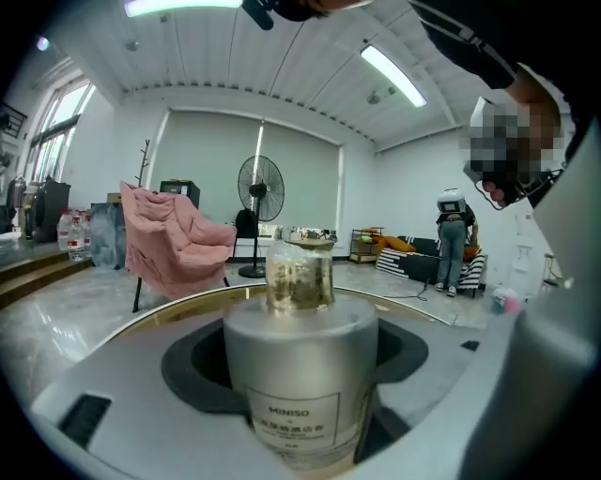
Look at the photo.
Which is the more faraway one, the standing fan near (260, 187) or the point at (402, 143)?
The point at (402, 143)

please estimate depth for the pink chair near (174, 248)
0.52 m

In this picture, how far from the camera is the point at (351, 244)?
3.07 m

Camera distance of the point at (340, 140)?
2.70 m

What depth does the camera see the point at (236, 127) at?
2.03 m

